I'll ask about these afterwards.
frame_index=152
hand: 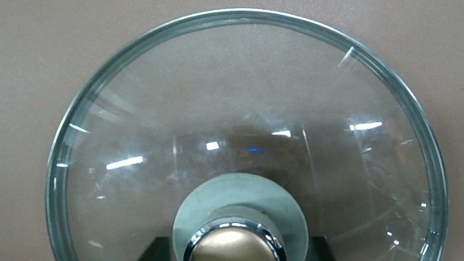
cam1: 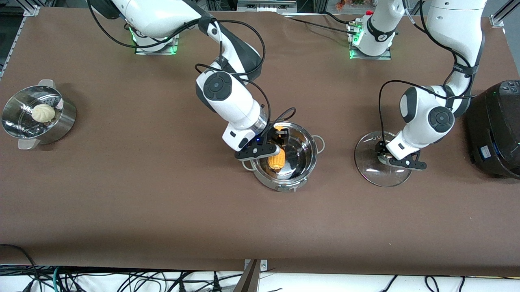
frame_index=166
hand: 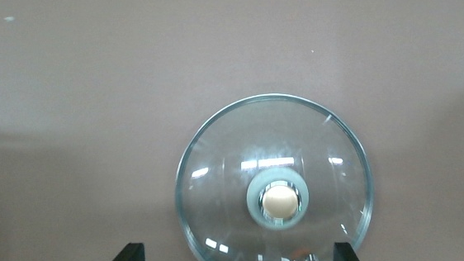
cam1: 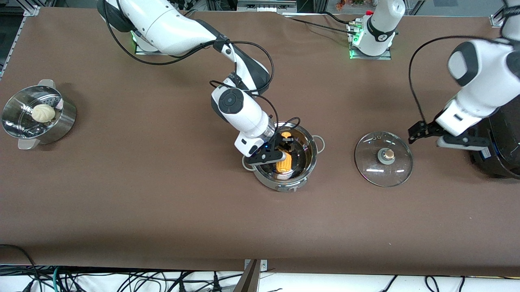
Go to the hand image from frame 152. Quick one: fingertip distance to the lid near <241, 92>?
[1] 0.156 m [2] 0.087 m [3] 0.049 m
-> 2
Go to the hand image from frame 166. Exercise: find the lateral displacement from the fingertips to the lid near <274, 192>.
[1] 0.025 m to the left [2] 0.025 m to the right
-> 2
